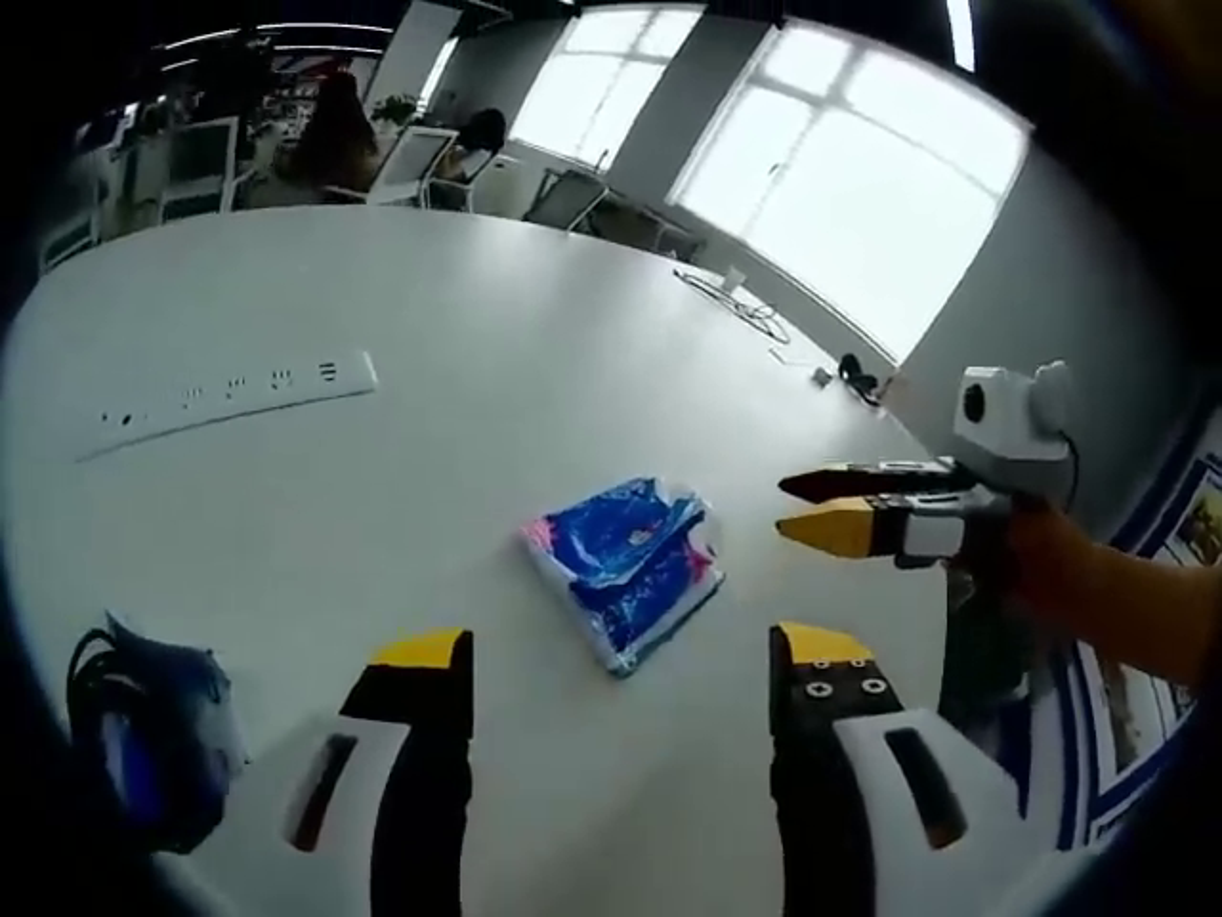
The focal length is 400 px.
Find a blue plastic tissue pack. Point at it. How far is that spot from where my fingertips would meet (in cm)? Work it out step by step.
Where the fingertips would meet: at (614, 612), depth ≈ 12.4 cm
Blue plastic tissue pack: at (625, 554), depth ≈ 25.5 cm
Ahead = object depth - fingertip depth = 25.5 - 12.4 = 13.1 cm
Right of the fingertips ≈ 0.5 cm
Down from the fingertips ≈ 1.3 cm
Straight-line distance = √(ahead² + right² + down²) = √(13.1² + 0.5² + 1.3²) = 13.2 cm
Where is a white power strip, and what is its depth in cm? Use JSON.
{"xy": [316, 377], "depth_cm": 25.1}
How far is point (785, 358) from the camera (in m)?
0.972
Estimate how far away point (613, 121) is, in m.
2.389
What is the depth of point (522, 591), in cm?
22.2
